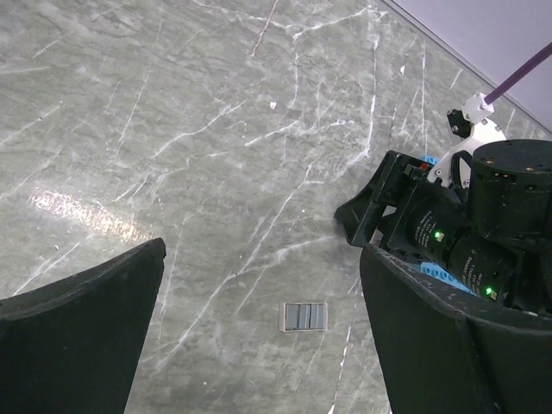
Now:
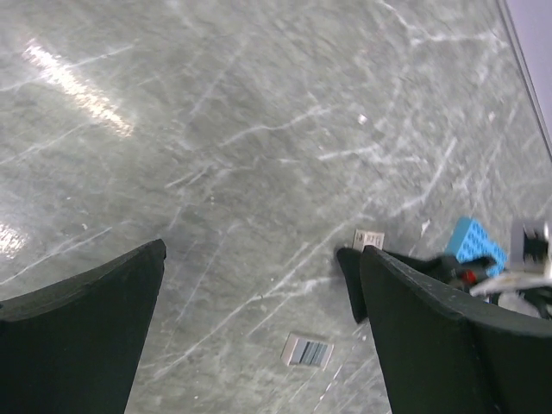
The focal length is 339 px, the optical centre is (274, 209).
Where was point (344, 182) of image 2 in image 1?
[278, 158]
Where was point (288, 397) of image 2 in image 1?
[303, 368]
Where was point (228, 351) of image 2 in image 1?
[222, 332]
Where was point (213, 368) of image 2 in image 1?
[212, 351]
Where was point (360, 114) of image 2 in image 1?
[269, 101]
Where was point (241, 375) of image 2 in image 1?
[243, 354]
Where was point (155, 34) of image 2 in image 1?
[74, 94]
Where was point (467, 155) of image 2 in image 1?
[394, 106]
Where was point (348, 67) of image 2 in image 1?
[242, 71]
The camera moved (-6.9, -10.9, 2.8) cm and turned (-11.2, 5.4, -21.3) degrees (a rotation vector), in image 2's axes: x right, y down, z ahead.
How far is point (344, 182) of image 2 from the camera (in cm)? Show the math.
Match in image 1: (278, 158)
Lens distortion: small
With the camera's turn undone = (278, 158) rotated by (11.2, -5.4, 21.3) degrees = (278, 88)
Disparity in y = 88 − 182 = -94 px
Pixels from centre = 88 − 209 = -121 px
Depth = (focal length × move down − pixels from centre × move ahead) ÷ disparity = (339 × (-10.9) − (-121) × 2.8) ÷ (-94) = (-3695.1 − (-338.8)) ÷ (-94) = -3356.3 ÷ (-94) = 35.7 cm
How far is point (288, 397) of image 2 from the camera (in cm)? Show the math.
Match in image 1: (303, 368)
Lens distortion: small
With the camera's turn undone = (303, 368) rotated by (11.2, -5.4, 21.3) degrees = (227, 289)
Disparity in y = 289 − 397 = -108 px
Pixels from centre = 289 − 209 = 80 px
Depth = (focal length × move down − pixels from centre × move ahead) ÷ disparity = (339 × (-10.9) − 80 × 2.8) ÷ (-108) = (-3695.1 − 224) ÷ (-108) = -3919.1 ÷ (-108) = 36.3 cm
